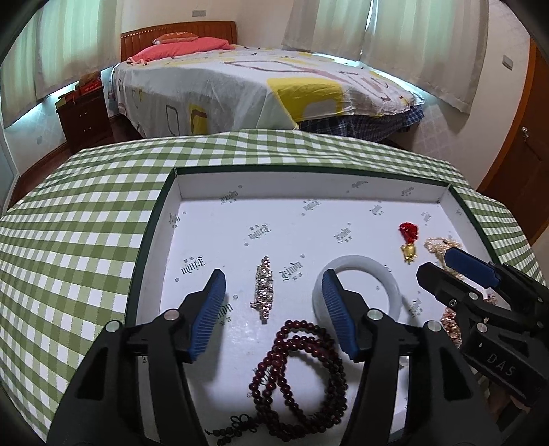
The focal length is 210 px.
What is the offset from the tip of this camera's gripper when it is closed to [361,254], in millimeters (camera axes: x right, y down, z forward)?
(73, -7, 35)

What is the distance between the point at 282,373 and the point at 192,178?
0.541 feet

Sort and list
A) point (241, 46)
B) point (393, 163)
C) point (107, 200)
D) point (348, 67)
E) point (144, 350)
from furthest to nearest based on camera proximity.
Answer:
1. point (241, 46)
2. point (348, 67)
3. point (393, 163)
4. point (107, 200)
5. point (144, 350)

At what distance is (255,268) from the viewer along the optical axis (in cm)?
14.9

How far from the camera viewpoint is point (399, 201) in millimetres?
219

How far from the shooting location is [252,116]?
0.33 meters

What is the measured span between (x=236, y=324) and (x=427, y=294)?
159 millimetres

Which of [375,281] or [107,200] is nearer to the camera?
[375,281]

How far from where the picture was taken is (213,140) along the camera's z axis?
27.2 cm

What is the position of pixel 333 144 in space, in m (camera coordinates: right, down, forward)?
(0.100, -0.131, 0.334)

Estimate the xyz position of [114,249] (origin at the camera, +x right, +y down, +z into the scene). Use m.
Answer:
(-0.140, 0.024, 0.144)

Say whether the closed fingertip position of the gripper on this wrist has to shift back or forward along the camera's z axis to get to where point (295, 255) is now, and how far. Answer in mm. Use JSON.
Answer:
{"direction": "forward", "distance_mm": 30}

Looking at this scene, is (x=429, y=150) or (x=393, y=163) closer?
(x=393, y=163)

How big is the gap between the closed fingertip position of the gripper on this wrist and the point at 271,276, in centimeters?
1.6

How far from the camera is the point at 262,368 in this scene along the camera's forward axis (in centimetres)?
10.0

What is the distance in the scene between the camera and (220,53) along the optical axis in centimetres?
103.9

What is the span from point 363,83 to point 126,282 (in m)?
0.95

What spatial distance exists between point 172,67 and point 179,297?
2.154 ft

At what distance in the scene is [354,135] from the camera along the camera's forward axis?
54.6 cm

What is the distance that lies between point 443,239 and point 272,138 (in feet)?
0.89

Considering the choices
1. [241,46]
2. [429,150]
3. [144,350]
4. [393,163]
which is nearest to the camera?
[144,350]

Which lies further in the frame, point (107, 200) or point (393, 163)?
point (393, 163)

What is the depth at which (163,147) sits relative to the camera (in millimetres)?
249

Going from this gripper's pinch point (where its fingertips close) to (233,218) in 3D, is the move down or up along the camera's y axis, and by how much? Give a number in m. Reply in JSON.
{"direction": "up", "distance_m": 0.038}

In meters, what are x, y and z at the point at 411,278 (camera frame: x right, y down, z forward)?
(0.120, 0.050, 0.153)

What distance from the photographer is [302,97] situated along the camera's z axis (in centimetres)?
34.1

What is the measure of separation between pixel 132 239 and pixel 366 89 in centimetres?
83.6
